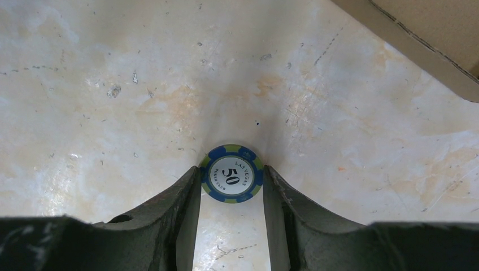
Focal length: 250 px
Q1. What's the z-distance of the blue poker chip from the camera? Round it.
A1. The blue poker chip appears at a camera distance of 15 cm.

